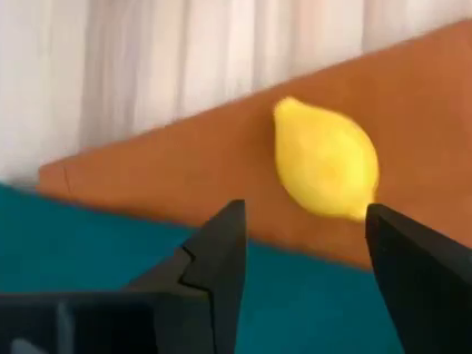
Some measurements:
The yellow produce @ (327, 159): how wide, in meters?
Approximately 0.049 meters.
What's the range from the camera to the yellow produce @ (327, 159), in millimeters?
About 158 millimeters from the camera.
